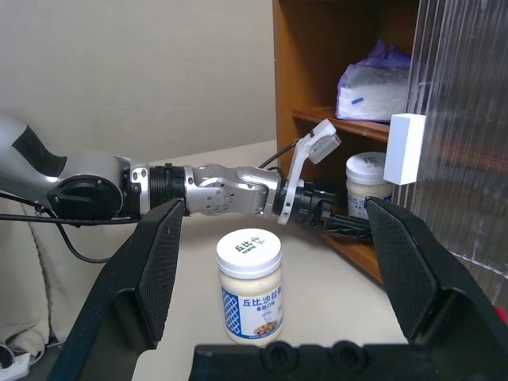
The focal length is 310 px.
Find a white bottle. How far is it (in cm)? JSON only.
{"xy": [249, 254], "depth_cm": 25.4}
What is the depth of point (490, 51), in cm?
19.5
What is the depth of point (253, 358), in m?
0.06
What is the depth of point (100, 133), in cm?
91.5
